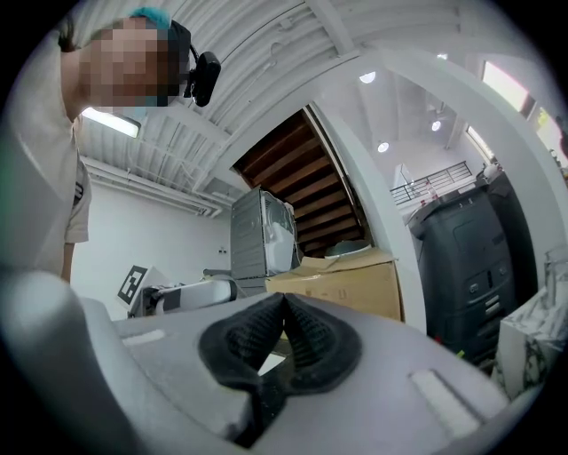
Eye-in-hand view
Along the viewing direction, how far away is the spot at (351, 219)? Use m. Digits only. Answer: 2.12
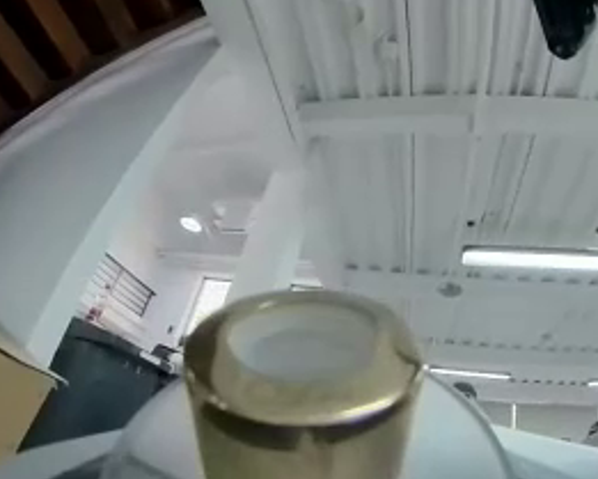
Along the viewing direction, how far away is the spot at (541, 360)? Use m. Digits only. Answer: 4.30
